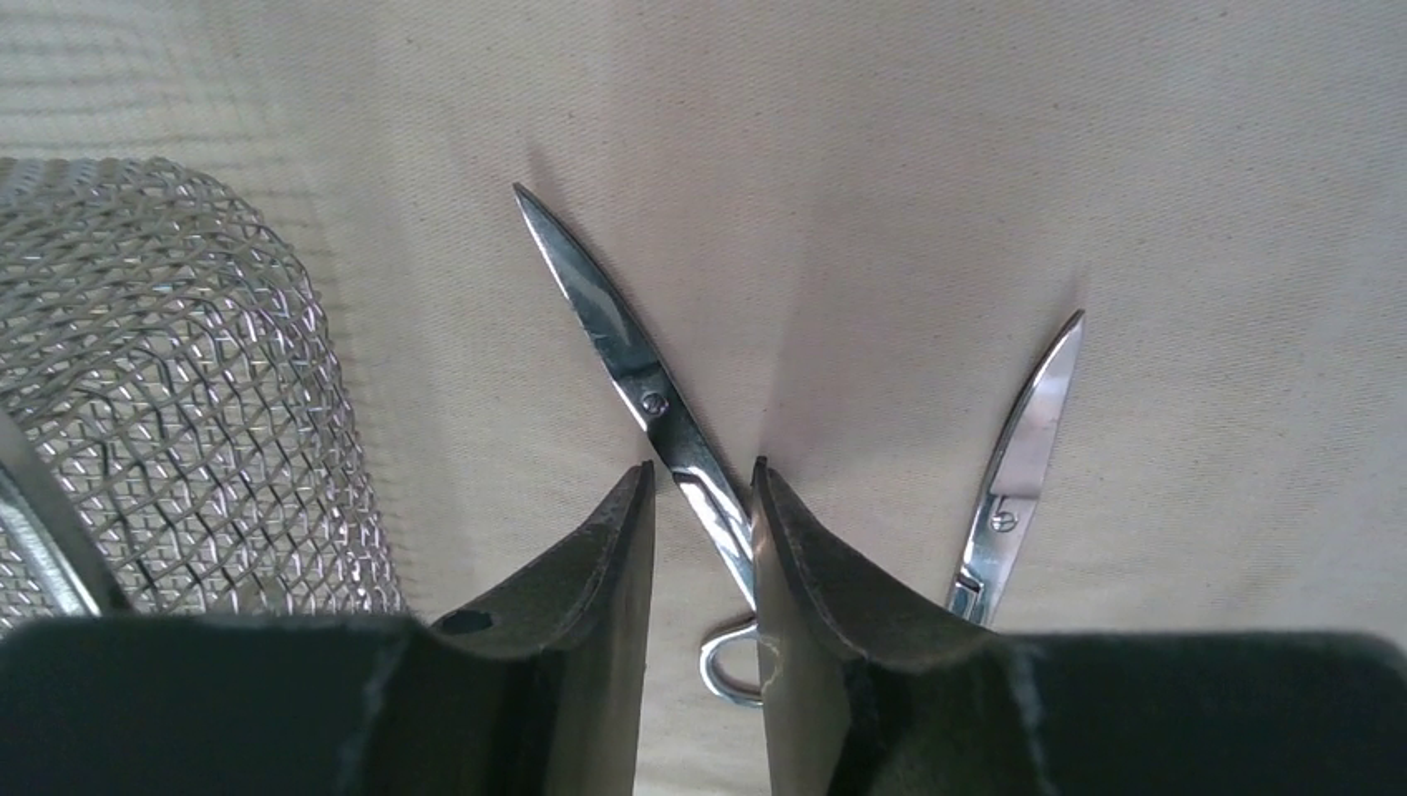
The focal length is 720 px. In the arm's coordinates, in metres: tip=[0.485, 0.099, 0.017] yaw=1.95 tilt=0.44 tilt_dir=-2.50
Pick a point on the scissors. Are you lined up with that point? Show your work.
Scissors: at (632, 360)
Where the gripper would land: (701, 479)
Gap right in the image ≈ -0.013 m
Gap up in the image ≈ 0.027 m
Image right, in the arm's axes = (cos(yaw), sin(yaw)) = (cos(1.95), sin(1.95)) = (-0.370, 0.929)
Image up, in the arm's axes = (-sin(yaw), cos(yaw)) = (-0.929, -0.370)
Move = gap right × image right + gap up × image up = -0.013 × (-0.370, 0.929) + 0.027 × (-0.929, -0.370) = (-0.020, -0.022) m
New position = tip + move = (0.485, 0.099) + (-0.020, -0.022) = (0.465, 0.077) m
Length of the move = √((-0.020)² + (-0.022)²) = 0.030 m
Lined up (within 0.02 m)? 0.030 ≥ 0.02, so no
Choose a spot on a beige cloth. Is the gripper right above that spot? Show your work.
Beige cloth: at (861, 181)
Where the gripper would land: (701, 479)
Gap right in the image ≈ 0.027 m
Gap up in the image ≈ 0.061 m
Image right, in the arm's axes = (cos(yaw), sin(yaw)) = (cos(1.95), sin(1.95)) = (-0.370, 0.929)
Image up, in the arm's axes = (-sin(yaw), cos(yaw)) = (-0.929, -0.370)
Move = gap right × image right + gap up × image up = 0.027 × (-0.370, 0.929) + 0.061 × (-0.929, -0.370) = (-0.067, 0.003) m
New position = tip + move = (0.485, 0.099) + (-0.067, 0.003) = (0.418, 0.102) m
Length of the move = √((-0.067)² + 0.003²) = 0.067 m
Lined up (within 0.02 m)? 0.067 ≥ 0.02, so no
